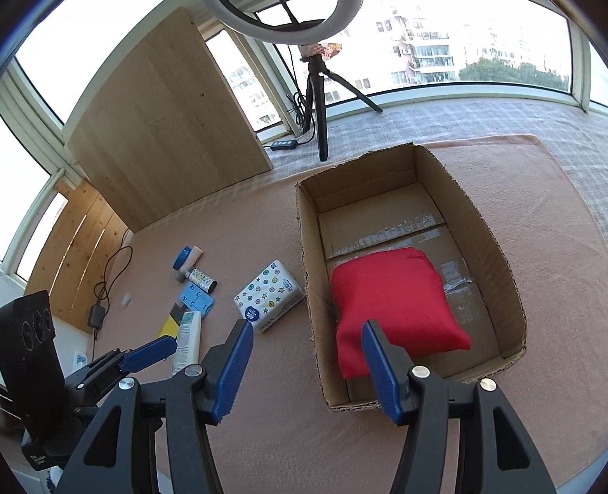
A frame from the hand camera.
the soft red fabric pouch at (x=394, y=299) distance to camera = 18cm
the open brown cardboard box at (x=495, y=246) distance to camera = 16cm
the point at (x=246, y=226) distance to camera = 40cm
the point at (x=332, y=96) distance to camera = 49cm
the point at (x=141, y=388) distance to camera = 6cm
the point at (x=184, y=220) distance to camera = 52cm
